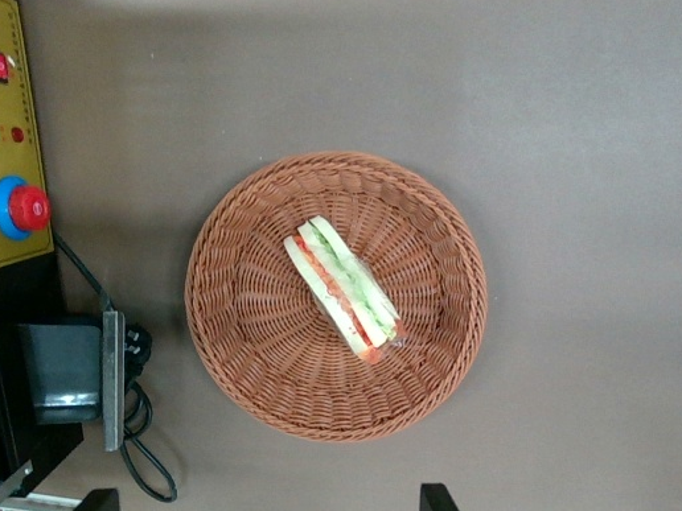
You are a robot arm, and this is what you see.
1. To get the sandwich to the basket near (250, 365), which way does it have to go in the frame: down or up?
Down.
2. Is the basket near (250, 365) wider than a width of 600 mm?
No.
